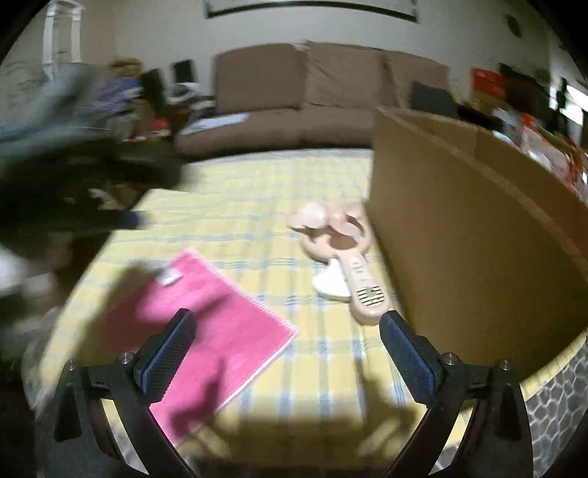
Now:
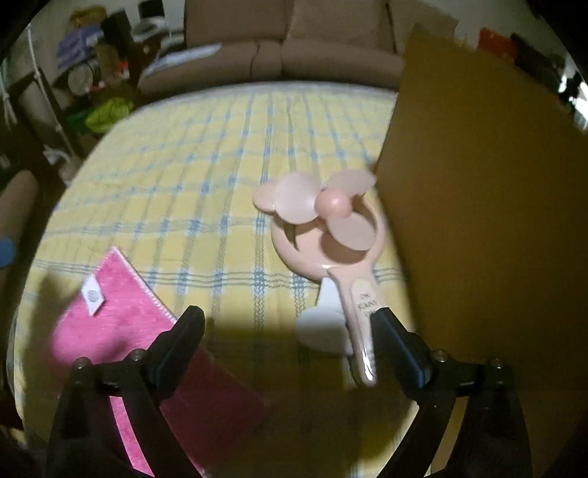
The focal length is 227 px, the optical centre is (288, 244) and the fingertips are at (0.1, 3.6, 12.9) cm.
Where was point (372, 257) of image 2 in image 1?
[362, 247]
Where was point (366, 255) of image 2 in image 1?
[358, 245]
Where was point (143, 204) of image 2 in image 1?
[206, 225]
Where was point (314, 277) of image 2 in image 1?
[325, 259]
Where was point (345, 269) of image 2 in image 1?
[343, 251]
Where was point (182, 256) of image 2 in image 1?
[240, 253]
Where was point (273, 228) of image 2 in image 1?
[300, 237]
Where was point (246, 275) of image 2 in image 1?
[283, 261]
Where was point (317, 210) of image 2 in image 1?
[325, 220]
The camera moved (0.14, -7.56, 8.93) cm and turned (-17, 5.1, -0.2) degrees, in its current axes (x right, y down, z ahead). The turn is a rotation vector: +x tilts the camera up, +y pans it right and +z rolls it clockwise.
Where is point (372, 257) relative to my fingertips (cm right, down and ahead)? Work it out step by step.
In image 1: (362, 247)
Lens distortion: small
Corrected for the turn = (362, 247) rotated by (17, -5.1, 0.2) degrees = (343, 179)
Parallax in y = 179 - 257 = -78 px
Pixels from centre = 179 - 244 = -65 px
Depth = (focal length * move down - pixels from centre * move ahead) / parallax = (227 * (-7.56) - (-65) * 8.93) / (-78) = (-1716.12 - (-580.45)) / (-78) = -1135.67 / (-78) = 14.6 cm
Right of the camera ≈ 5.7 cm
Down from the camera ≈ 0.9 cm
Offset = (right, down, depth) - fingertips = (5.7, 0.9, 14.6) - (0.1, 3.6, 12.9) = (5.6, -2.7, 1.7) cm
Between the fingers? no
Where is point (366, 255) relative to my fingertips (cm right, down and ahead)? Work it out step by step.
In image 1: (358, 245)
Lens distortion: small
Corrected for the turn = (358, 245) rotated by (17, -5.1, 0.2) degrees = (339, 177)
Parallax in y = 177 - 255 = -78 px
Pixels from centre = 177 - 244 = -67 px
Depth = (focal length * move down - pixels from centre * move ahead) / parallax = (227 * (-7.56) - (-67) * 8.93) / (-78) = (-1716.12 - (-598.31)) / (-78) = -1117.81 / (-78) = 14.3 cm
Right of the camera ≈ 5.2 cm
Down from the camera ≈ 0.7 cm
Offset = (right, down, depth) - fingertips = (5.2, 0.7, 14.3) - (0.1, 3.6, 12.9) = (5.1, -2.9, 1.4) cm
Between the fingers? no
